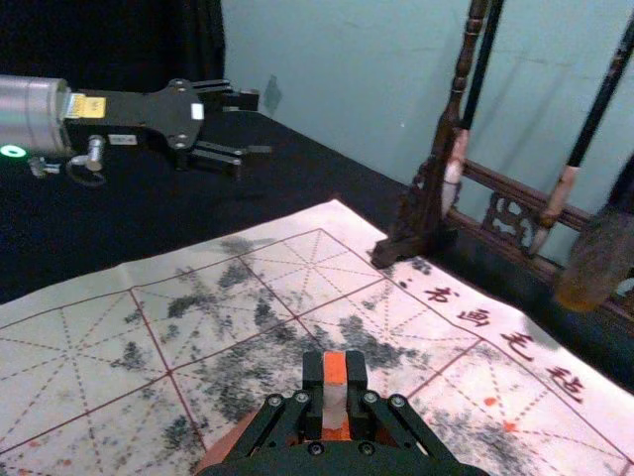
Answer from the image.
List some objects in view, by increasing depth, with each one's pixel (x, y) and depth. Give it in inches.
calligraphy brush: [601, 257]; 8.5 in
calligraphy brush: [557, 199]; 9.7 in
white calligraphy practice cloth: [140, 367]; 10.1 in
calligraphy brush: [457, 159]; 12.1 in
dark wooden brush stand: [419, 227]; 14.4 in

